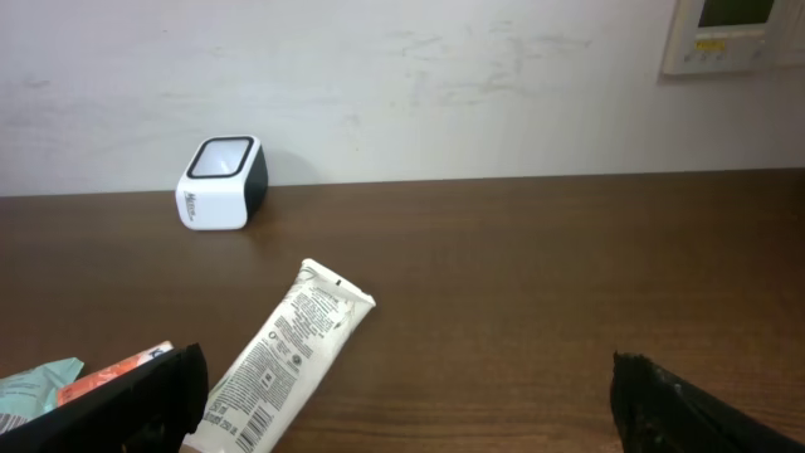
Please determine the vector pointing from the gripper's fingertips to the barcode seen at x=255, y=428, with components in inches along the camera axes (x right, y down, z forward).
[-3.3, 3.4, 5.7]
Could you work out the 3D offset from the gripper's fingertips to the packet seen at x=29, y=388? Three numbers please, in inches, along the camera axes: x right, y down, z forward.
[-9.7, 2.9, 7.0]
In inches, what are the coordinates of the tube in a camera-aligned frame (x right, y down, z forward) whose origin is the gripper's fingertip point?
[-3.3, 2.7, 6.5]
